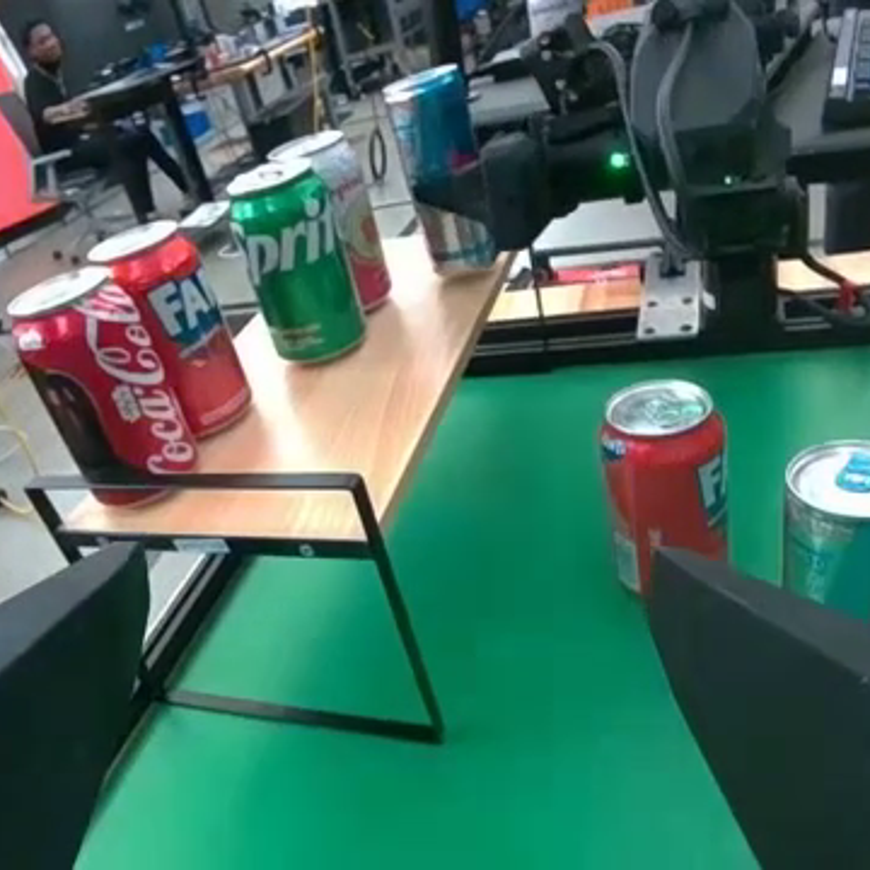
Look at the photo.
Find which of the green Sprite can located at x=281, y=194 and the red cola can located at x=663, y=431 lies farther from the camera. The green Sprite can is farther.
the green Sprite can located at x=281, y=194 how wide I'd estimate 0.061 meters.
length the green Sprite can located at x=281, y=194 please My estimate is 0.124 meters.
